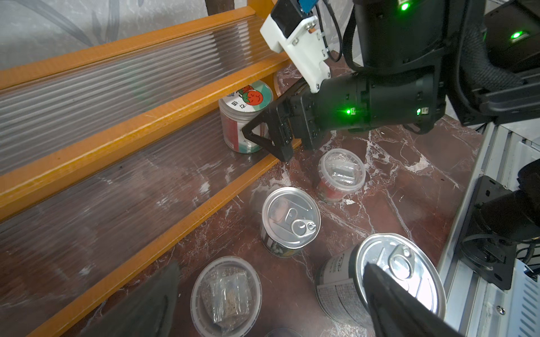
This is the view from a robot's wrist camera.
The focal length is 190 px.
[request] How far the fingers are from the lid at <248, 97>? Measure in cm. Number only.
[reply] 24
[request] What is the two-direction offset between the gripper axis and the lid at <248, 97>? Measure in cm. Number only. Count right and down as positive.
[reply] [-3, -5]
